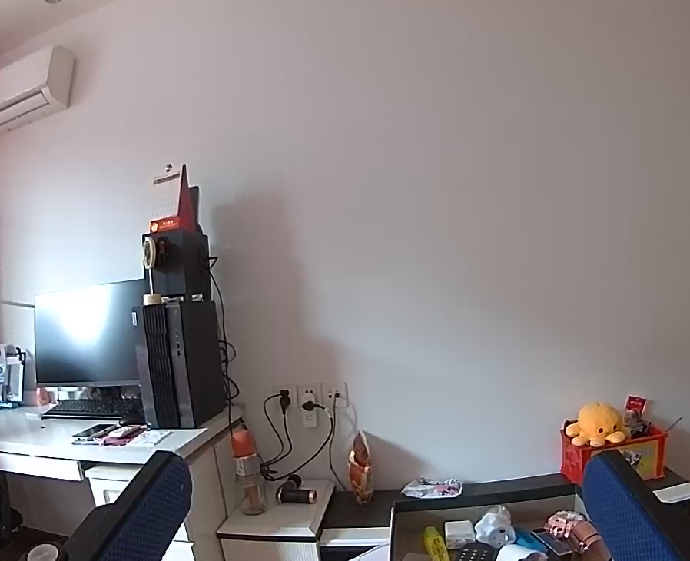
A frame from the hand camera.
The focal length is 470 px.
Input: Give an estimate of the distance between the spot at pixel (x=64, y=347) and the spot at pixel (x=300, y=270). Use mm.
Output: 935 millimetres
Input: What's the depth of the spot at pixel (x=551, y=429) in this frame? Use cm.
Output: 145.1 centimetres
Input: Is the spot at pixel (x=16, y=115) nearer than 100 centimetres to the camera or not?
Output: No
